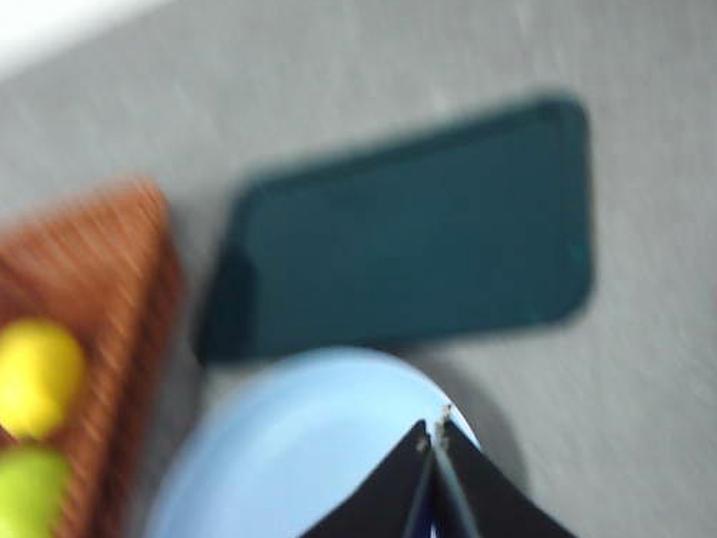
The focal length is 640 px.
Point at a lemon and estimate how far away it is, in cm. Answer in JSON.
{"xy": [33, 364], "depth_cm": 43.0}
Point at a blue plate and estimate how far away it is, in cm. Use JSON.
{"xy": [290, 445], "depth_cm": 37.7}
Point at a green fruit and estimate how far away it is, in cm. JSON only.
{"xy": [17, 484], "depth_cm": 35.2}
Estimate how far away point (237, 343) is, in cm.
42.1
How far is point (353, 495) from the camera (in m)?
0.10
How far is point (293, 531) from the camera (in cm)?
35.2
